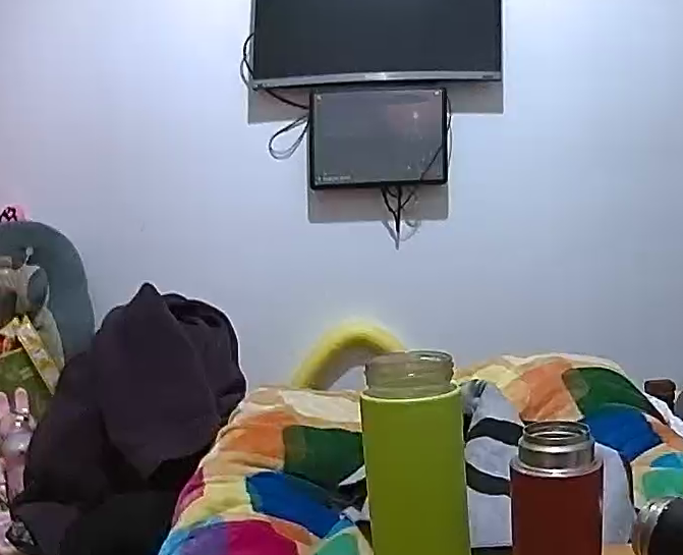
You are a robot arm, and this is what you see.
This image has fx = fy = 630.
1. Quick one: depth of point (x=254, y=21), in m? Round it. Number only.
1.8
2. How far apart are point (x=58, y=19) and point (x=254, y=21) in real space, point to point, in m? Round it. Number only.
0.7
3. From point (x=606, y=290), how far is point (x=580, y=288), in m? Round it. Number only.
0.1
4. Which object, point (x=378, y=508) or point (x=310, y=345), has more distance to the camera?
point (x=310, y=345)
